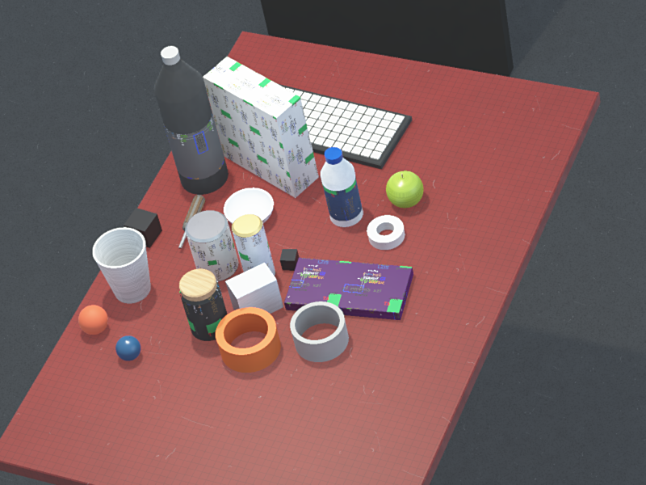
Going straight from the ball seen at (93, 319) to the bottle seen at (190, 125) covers 0.38 m.
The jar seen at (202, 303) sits 3.81 m from the camera.
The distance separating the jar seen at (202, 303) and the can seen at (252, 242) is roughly 0.14 m.
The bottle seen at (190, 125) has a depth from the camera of 4.00 m.
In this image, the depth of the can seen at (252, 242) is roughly 3.87 m.
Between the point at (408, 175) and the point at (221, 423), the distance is 0.57 m.
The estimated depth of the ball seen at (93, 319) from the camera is 3.90 m.
